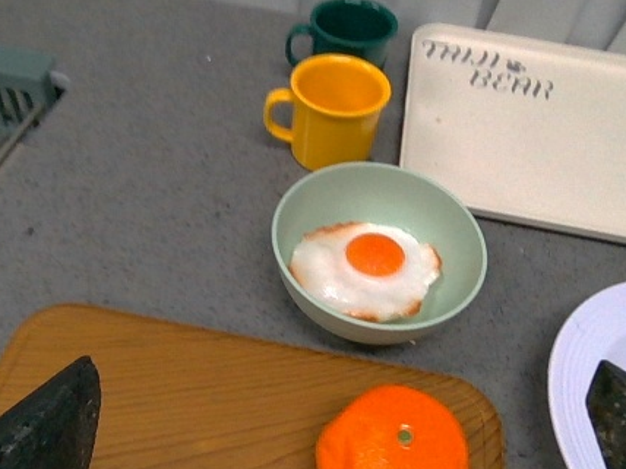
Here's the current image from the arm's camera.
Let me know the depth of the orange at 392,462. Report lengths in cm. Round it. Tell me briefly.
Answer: In this image, the depth of the orange at 392,462 is roughly 26 cm.
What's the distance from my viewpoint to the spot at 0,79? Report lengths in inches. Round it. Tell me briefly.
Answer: The spot at 0,79 is at a depth of 21 in.
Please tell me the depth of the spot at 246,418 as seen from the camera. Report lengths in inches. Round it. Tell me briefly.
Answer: Relative to the camera, the spot at 246,418 sits at a depth of 13 in.
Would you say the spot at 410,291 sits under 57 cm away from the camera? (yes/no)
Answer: yes
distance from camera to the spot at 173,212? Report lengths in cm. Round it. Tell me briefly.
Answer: Relative to the camera, the spot at 173,212 sits at a depth of 44 cm.
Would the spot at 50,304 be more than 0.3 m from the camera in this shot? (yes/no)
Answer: yes
